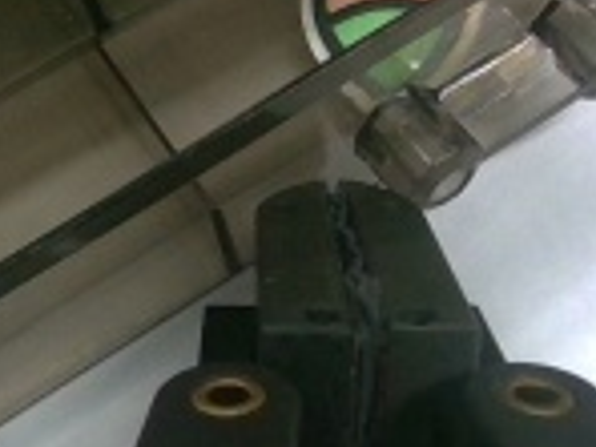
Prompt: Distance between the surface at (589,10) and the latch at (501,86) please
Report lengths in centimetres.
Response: approximately 1.2cm

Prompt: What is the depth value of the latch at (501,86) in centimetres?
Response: approximately 9.7cm

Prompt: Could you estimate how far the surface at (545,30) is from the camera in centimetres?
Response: approximately 9.3cm

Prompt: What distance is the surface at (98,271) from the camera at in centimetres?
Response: approximately 8.6cm

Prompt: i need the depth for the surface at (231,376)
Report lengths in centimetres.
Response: approximately 7.2cm

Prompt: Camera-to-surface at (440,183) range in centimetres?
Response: approximately 9.2cm

